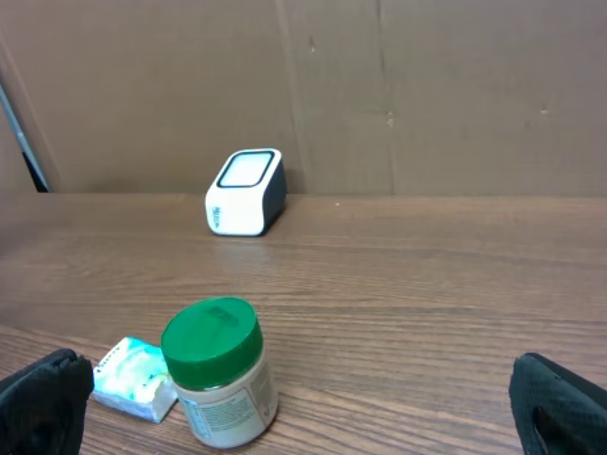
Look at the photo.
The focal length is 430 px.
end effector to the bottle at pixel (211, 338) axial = 14.4 cm
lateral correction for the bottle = Left
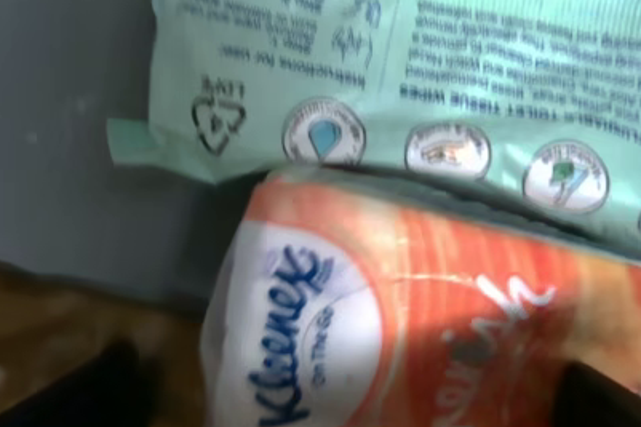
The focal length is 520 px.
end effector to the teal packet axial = 1.5 cm
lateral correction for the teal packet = Right
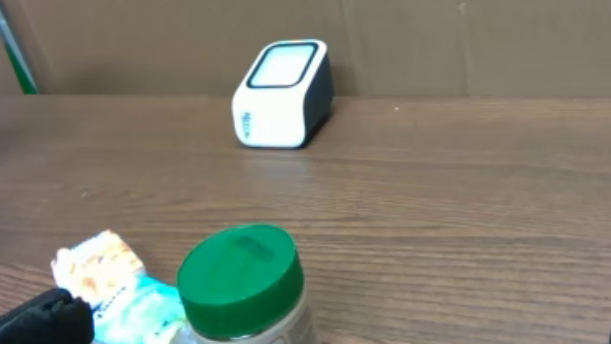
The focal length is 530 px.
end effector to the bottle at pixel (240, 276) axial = 14.4 cm
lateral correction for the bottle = Left
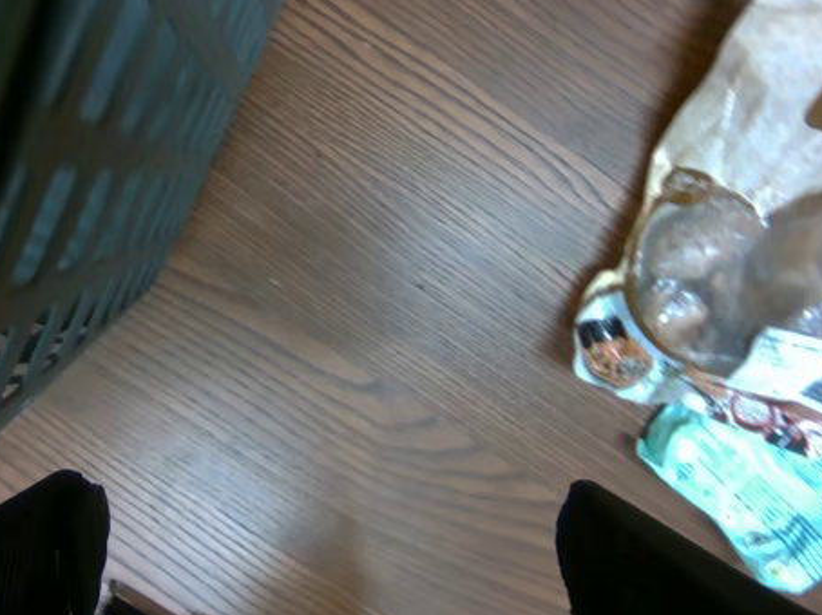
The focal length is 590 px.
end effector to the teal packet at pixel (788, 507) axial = 15.9 cm
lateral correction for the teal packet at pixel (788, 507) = Right
